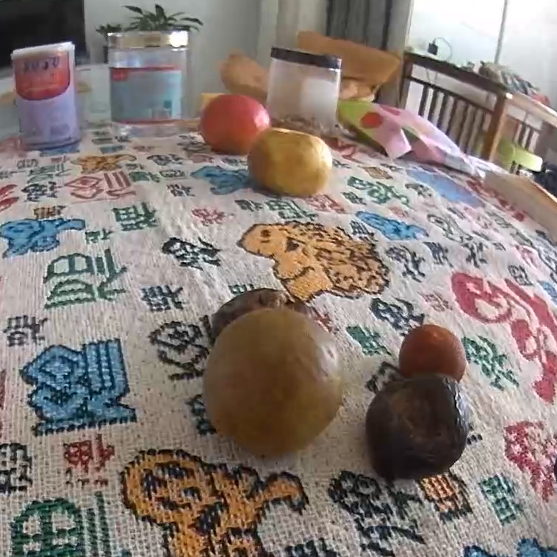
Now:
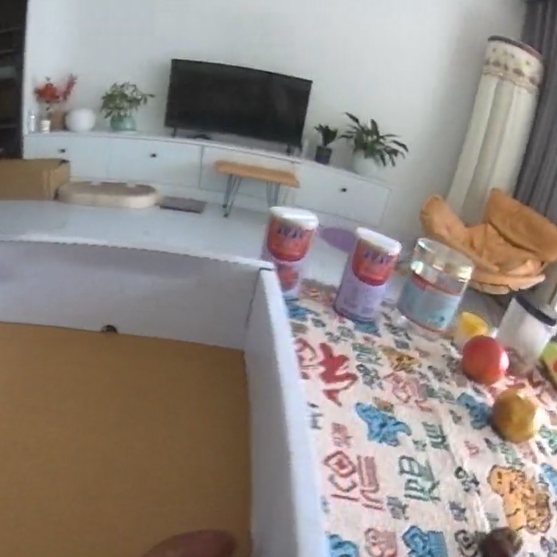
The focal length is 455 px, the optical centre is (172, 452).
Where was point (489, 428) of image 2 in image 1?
[247, 190]
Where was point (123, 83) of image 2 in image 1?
out of view
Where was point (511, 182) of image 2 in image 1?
[319, 24]
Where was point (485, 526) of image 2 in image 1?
[224, 299]
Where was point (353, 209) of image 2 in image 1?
hidden
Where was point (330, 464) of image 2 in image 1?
out of view
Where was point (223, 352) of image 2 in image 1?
out of view
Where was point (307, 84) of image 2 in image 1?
out of view
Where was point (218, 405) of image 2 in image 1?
out of view
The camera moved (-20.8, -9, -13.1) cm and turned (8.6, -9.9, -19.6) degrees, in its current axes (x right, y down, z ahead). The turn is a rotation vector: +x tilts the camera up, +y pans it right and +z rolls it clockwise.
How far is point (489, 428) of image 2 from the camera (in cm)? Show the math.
Same point in image 1: (247, 190)
Lens distortion: too large to triangulate
Estimated depth ≈ 44.5 cm
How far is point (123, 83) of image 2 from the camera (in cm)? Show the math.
Same point in image 1: out of view, so can't triangulate
Estimated depth ≈ 217.3 cm
